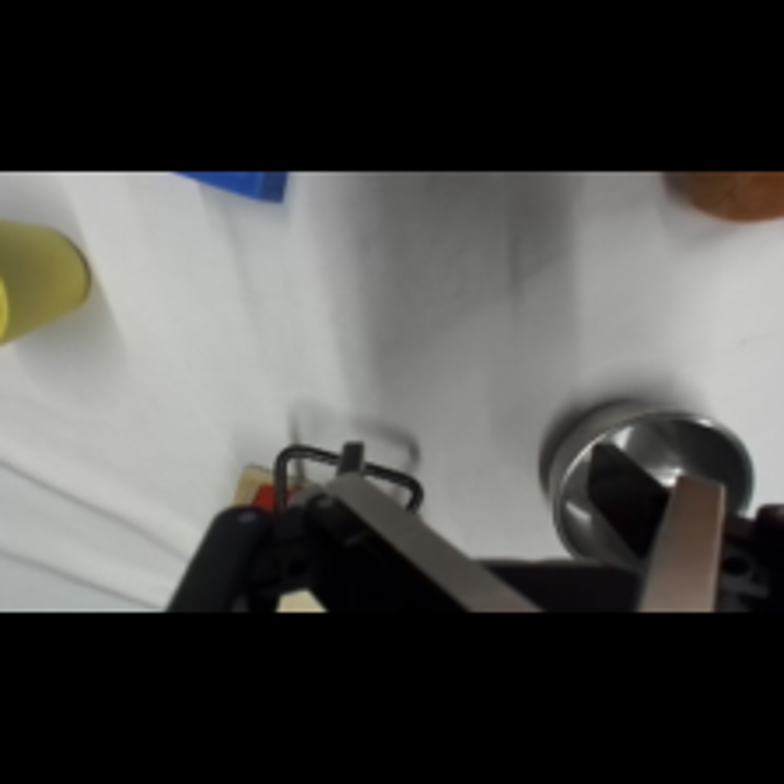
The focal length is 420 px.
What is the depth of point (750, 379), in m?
0.311
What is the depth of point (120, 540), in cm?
36.1
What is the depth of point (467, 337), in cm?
30.2
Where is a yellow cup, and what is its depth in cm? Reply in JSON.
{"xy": [43, 274], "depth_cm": 24.5}
